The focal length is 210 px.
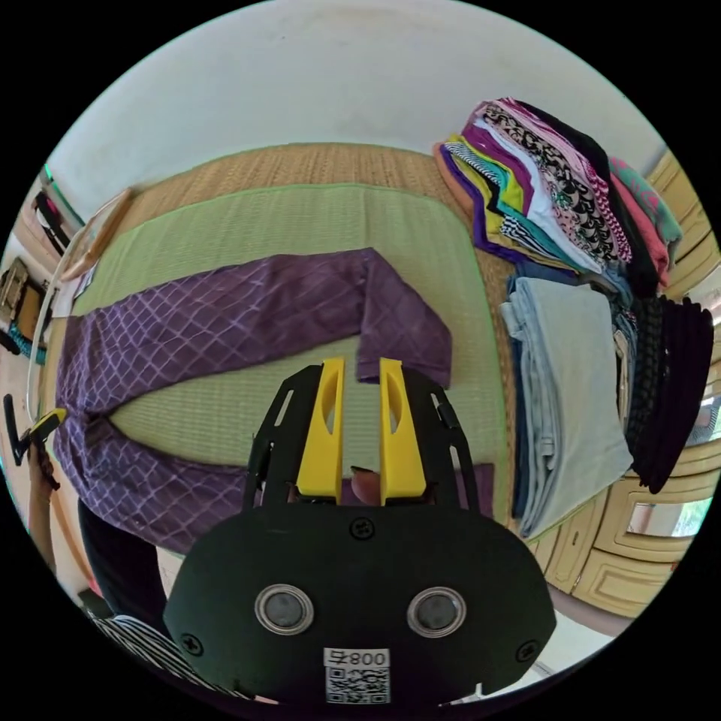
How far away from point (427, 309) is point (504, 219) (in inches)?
10.49

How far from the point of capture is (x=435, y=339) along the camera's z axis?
0.28 metres

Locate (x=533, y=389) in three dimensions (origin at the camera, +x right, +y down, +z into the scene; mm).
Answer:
(265, 32, 252)

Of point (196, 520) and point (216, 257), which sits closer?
point (196, 520)

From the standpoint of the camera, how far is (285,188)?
357 mm

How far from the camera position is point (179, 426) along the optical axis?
23.5 centimetres

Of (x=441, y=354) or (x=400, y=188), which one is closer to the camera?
(x=441, y=354)

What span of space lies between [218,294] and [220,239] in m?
0.15

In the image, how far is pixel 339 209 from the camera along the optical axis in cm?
34.9

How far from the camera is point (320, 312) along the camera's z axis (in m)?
0.28

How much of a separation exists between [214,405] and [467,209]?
2.073 feet

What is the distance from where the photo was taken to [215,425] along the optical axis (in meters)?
0.24

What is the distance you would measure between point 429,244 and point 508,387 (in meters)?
0.30

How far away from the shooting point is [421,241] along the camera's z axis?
347 millimetres

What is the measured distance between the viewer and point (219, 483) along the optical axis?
21.4cm

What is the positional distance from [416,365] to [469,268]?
9.55 inches

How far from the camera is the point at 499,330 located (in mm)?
316

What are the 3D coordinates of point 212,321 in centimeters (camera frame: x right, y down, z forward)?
(-22.1, -7.0, 26.5)

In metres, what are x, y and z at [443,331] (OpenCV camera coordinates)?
(0.122, -0.053, 0.286)

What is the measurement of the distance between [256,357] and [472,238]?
0.48m
